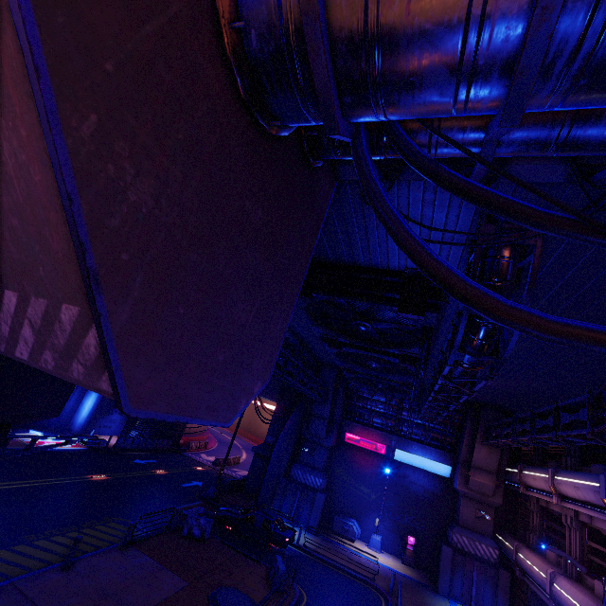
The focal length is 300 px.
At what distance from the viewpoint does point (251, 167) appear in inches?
136

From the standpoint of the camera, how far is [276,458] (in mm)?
26469

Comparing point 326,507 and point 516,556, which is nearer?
point 516,556

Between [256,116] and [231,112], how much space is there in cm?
33

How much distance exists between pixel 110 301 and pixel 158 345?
61cm

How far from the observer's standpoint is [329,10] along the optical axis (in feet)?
7.74

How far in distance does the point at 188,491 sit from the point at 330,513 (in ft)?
40.9

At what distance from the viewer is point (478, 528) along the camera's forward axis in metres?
21.6

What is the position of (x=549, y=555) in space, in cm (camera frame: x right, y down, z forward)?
(1389, 1421, 1706)

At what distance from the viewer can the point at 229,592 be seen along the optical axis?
13109 mm

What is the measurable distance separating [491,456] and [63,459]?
31.4 meters

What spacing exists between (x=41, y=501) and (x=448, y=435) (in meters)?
28.3

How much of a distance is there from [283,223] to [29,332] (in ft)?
10.1

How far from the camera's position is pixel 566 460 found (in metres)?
16.8

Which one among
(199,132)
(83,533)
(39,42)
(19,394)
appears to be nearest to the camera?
(39,42)

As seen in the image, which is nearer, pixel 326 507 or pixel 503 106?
pixel 503 106

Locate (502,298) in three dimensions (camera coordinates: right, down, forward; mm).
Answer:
(1507, -32, 2291)

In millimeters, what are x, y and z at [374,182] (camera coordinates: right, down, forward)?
(736, -1244, 3121)

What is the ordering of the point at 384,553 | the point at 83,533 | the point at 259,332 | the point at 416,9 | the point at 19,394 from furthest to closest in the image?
the point at 384,553 > the point at 83,533 > the point at 19,394 > the point at 259,332 > the point at 416,9

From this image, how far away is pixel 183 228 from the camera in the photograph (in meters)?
2.67

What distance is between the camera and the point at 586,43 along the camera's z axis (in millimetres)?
2010

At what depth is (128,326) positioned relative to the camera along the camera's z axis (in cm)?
233

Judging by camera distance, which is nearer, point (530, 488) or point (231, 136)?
point (231, 136)
